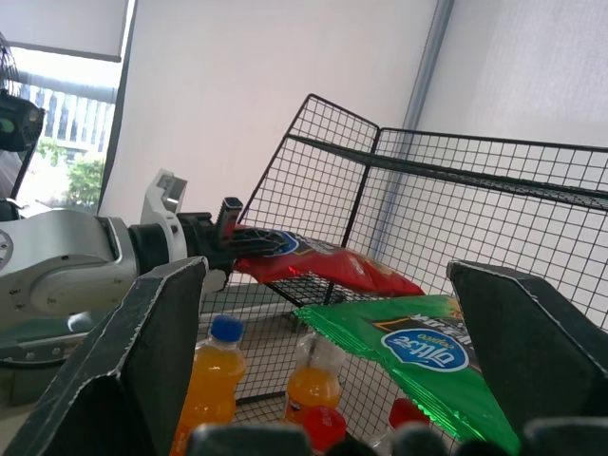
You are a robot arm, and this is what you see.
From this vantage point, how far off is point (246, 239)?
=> 29.8 cm
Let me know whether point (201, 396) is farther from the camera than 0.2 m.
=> yes
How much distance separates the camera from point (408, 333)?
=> 20.9 cm
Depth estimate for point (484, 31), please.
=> 74.7 cm
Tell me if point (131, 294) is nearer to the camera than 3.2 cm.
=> no
